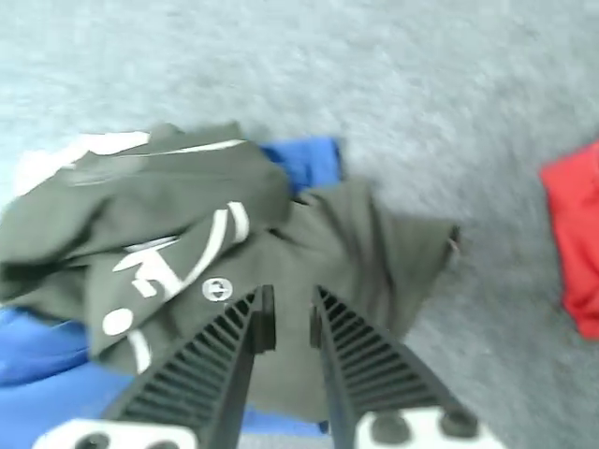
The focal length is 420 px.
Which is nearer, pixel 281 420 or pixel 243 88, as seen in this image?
pixel 281 420

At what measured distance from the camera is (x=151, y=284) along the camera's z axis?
0.610 feet

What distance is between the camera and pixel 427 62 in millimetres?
284

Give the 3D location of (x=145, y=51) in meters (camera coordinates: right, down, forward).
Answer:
(-0.120, -0.137, 0.336)

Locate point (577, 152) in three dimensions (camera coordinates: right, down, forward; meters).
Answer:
(0.165, -0.043, 0.250)

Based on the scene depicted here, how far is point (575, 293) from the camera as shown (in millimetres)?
217

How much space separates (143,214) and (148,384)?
12.2 cm

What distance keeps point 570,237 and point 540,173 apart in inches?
2.00

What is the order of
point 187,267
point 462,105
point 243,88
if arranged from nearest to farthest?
point 187,267 < point 462,105 < point 243,88

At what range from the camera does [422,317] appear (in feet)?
0.798

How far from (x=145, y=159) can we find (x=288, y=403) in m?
0.141

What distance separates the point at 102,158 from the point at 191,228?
68 millimetres

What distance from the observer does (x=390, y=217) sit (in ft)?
0.800

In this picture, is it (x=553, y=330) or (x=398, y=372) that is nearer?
(x=398, y=372)

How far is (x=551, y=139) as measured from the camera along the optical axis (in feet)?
0.836

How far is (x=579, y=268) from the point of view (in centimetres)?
21.2

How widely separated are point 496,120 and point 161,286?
22.1 centimetres

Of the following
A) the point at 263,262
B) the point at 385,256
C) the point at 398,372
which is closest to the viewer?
the point at 398,372

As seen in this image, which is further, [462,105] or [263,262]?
[462,105]

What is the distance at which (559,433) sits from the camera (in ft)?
0.706

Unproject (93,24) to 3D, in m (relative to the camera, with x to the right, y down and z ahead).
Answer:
(-0.171, -0.168, 0.355)

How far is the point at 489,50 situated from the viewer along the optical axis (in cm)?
27.7

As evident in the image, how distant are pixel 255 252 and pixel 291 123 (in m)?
0.115
